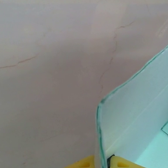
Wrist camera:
how far is the hand from the paper box near (145, 118) at the finger tips

52 mm

